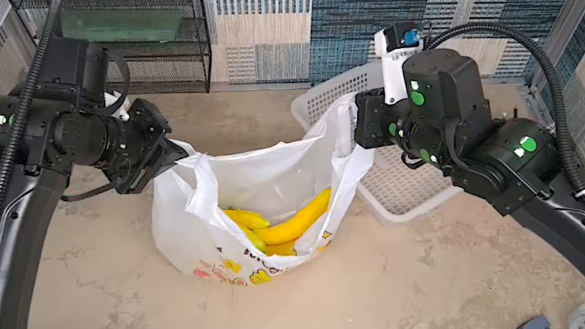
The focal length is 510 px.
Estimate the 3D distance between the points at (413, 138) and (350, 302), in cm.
45.5
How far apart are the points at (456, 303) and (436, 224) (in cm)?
15.7
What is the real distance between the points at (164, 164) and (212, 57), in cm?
60.5
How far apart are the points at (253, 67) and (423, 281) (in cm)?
62.3
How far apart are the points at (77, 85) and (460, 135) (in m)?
0.372
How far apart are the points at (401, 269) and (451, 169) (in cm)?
50.6
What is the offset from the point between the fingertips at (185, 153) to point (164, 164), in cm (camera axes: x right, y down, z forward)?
-1.5, 1.1, -6.2
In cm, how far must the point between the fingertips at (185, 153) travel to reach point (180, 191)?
7.4
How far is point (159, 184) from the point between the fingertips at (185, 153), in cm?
8.2
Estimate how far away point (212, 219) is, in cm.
71.3
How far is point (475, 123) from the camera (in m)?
0.498
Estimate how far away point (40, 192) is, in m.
0.428
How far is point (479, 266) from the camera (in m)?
0.946
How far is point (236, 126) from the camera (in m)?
1.163
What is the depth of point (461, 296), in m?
0.902
